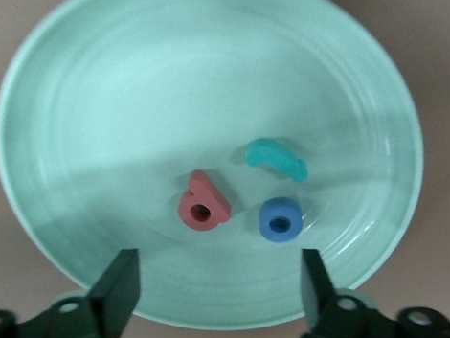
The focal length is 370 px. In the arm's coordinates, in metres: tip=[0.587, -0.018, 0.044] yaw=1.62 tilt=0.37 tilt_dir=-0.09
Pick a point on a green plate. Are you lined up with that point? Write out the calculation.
Green plate: pixel (146, 82)
Where the gripper would land: (226, 212)
Error right in the image: about -0.037 m
Error up in the image: about 0.070 m
Image right, in the arm's axes = (cos(yaw), sin(yaw)) = (cos(1.62), sin(1.62)) = (-0.049, 0.999)
Image up, in the arm's axes = (-sin(yaw), cos(yaw)) = (-0.999, -0.049)
Move = error right * image right + error up * image up = -0.037 * (-0.049, 0.999) + 0.070 * (-0.999, -0.049) = (-0.068, -0.040) m
Target = tip + move = (0.587, -0.018) + (-0.068, -0.040) = (0.519, -0.058) m
Distance to move = sqrt((-0.068)^2 + (-0.040)^2) = 0.079 m
Lined up (within 0.02 m)? 0.079 >= 0.02, so no
